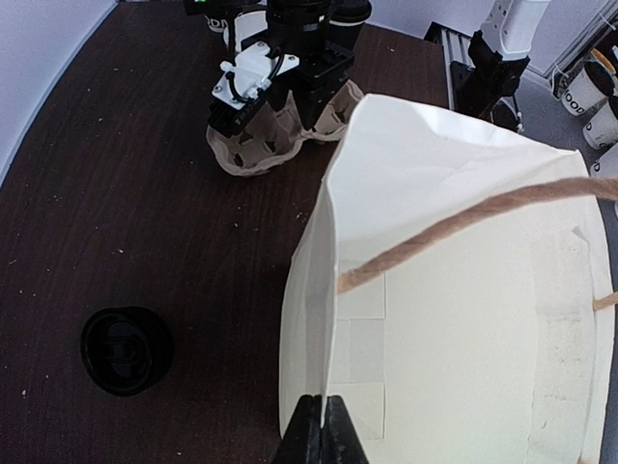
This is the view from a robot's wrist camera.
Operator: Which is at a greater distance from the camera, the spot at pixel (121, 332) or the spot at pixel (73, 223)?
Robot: The spot at pixel (73, 223)
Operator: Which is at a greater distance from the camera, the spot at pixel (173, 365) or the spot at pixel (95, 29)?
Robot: The spot at pixel (95, 29)
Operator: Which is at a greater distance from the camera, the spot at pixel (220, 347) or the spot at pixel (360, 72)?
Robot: The spot at pixel (360, 72)
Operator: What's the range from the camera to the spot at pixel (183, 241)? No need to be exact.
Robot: 0.37 meters
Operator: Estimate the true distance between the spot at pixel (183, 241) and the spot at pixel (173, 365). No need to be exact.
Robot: 0.15 meters
